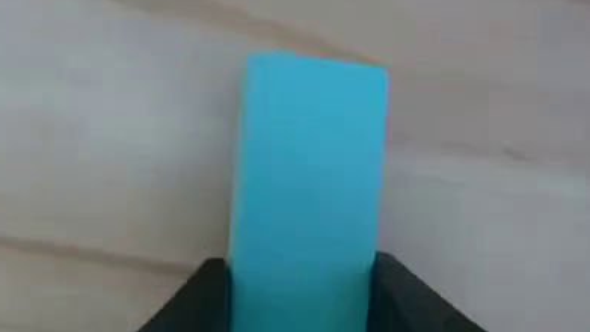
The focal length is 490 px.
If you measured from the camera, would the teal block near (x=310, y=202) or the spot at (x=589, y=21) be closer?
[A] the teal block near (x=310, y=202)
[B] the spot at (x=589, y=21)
[A] the teal block near (x=310, y=202)
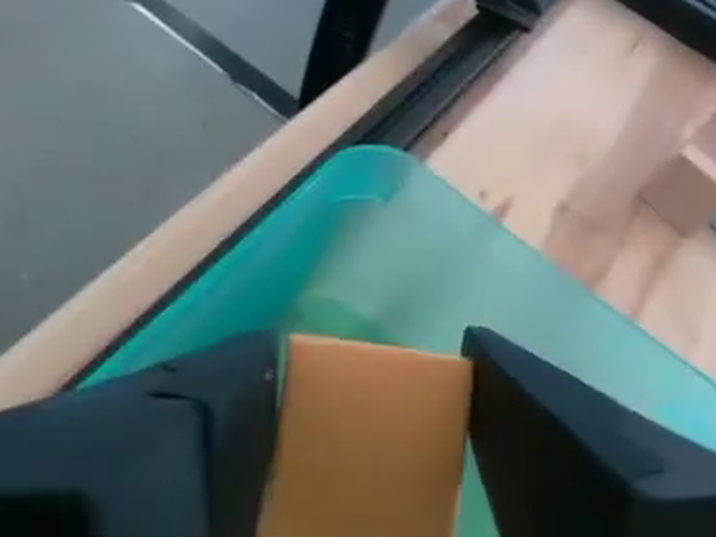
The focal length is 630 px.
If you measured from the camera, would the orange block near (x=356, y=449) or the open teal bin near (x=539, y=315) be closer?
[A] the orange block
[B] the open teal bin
[A] the orange block
